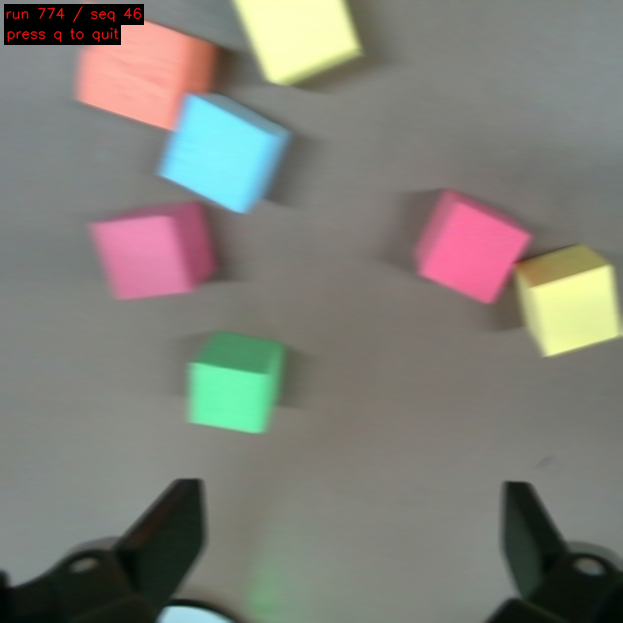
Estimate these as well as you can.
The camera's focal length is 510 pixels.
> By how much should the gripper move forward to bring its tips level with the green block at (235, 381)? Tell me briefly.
About 0.256 m, forward only.
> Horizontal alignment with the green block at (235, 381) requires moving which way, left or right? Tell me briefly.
Looks like left.
